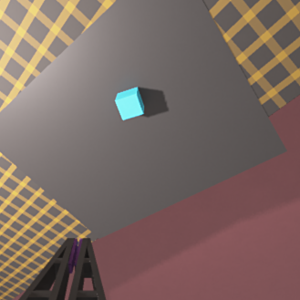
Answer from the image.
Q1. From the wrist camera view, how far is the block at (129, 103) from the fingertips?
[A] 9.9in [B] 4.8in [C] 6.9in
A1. [A]

